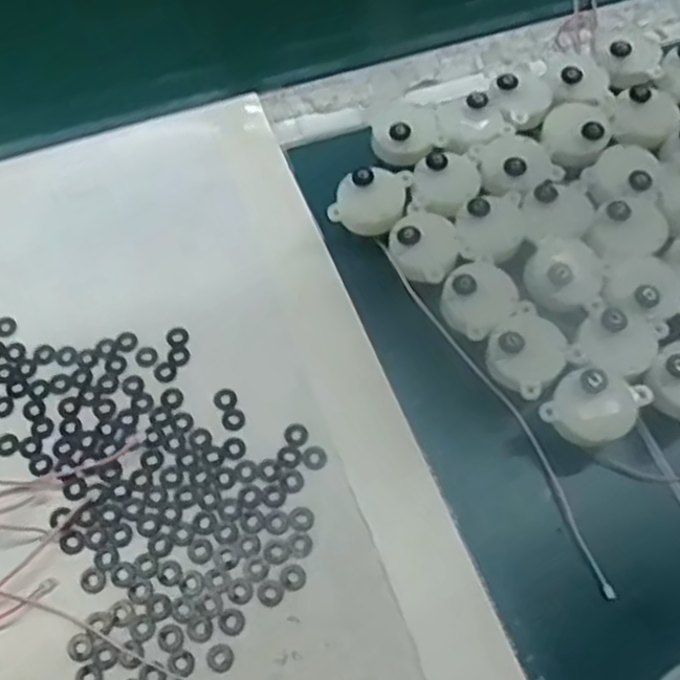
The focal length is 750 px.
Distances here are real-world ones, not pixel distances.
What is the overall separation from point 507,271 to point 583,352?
1.98 inches

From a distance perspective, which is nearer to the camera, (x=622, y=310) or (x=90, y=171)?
(x=622, y=310)

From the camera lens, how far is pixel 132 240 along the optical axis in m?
0.37

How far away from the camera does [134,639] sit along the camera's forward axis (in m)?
0.29

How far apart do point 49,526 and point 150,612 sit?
2.26 inches

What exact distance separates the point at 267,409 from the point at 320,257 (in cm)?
8.8

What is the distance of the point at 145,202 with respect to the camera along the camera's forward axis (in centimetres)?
38.3

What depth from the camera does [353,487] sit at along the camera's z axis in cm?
32.7

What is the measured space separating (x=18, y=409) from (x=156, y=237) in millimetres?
111

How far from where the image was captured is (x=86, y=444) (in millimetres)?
323

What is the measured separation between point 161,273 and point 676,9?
1.116 ft

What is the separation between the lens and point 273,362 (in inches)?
13.90

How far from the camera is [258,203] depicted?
15.56 inches

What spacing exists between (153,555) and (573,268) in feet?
0.74

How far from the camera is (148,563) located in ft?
0.99

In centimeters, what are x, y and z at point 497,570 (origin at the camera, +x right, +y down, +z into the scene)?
(6.4, 9.5, 31.5)

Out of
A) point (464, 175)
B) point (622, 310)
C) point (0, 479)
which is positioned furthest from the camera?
point (464, 175)

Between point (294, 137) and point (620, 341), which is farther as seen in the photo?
point (294, 137)

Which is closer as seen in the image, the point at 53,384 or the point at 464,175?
the point at 53,384

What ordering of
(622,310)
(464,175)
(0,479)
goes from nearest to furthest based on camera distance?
(0,479) → (622,310) → (464,175)

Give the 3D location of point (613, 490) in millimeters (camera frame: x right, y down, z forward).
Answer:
(116, 65, 337)

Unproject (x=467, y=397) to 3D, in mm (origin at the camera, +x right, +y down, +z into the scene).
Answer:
(56, 26, 346)

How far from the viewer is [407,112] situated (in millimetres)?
395
